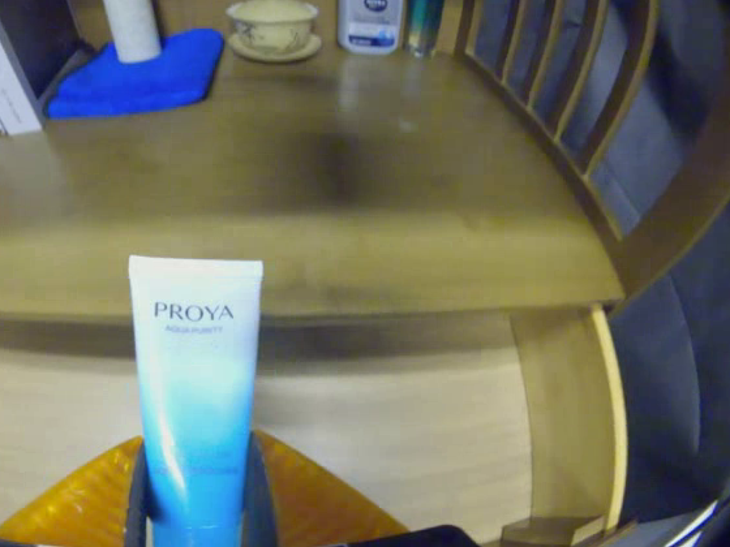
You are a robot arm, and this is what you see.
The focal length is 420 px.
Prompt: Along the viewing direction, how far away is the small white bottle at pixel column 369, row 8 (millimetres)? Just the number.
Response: 334

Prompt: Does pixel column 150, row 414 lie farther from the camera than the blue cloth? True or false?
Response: False

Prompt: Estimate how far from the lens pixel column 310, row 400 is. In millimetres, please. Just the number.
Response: 300

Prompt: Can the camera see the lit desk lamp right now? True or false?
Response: False

